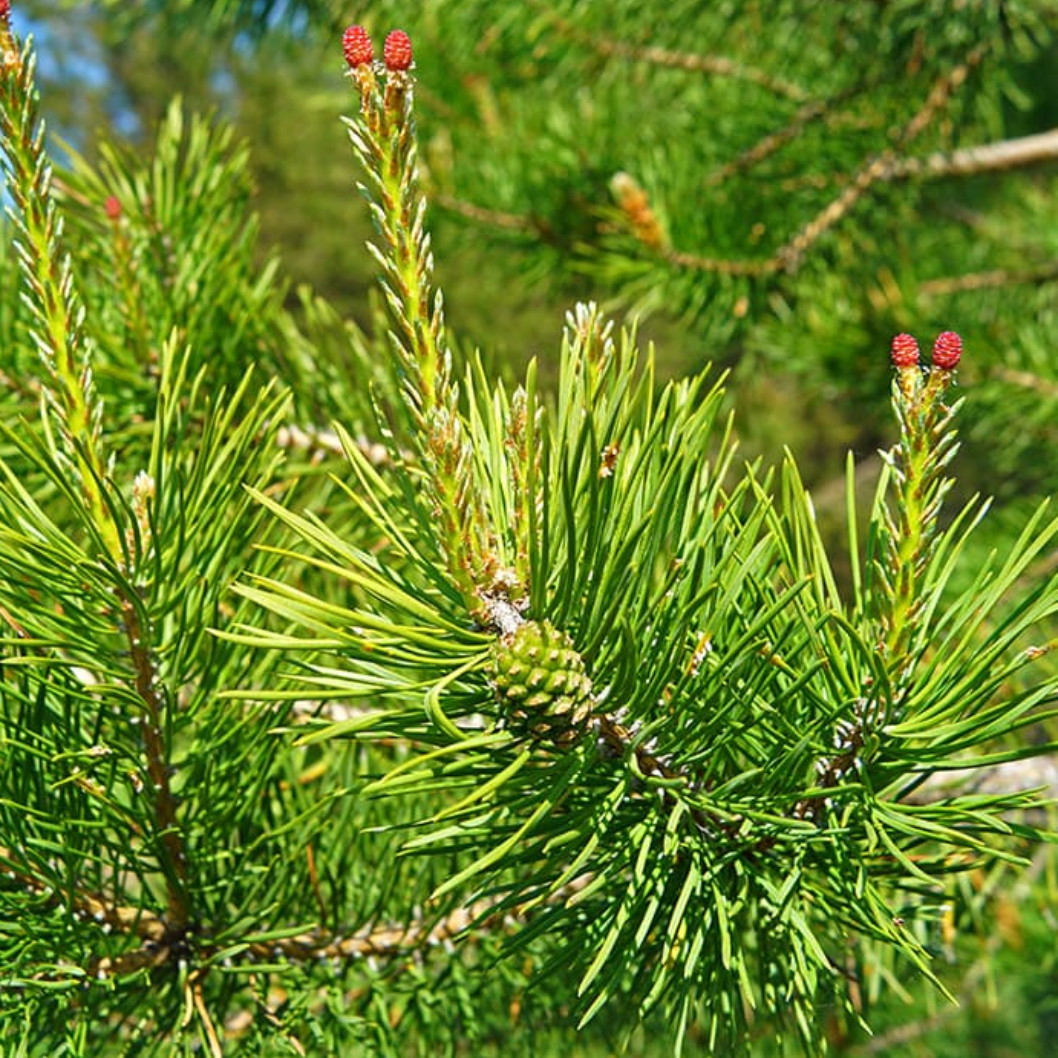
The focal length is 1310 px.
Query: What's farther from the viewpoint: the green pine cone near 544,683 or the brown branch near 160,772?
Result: the brown branch
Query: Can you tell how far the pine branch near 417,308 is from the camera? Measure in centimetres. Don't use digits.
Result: twenty-three centimetres
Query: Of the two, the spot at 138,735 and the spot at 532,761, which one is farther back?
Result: the spot at 138,735
